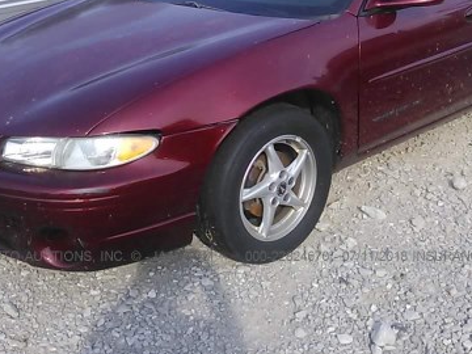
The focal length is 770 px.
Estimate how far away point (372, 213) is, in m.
3.89
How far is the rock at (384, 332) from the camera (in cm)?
293.0
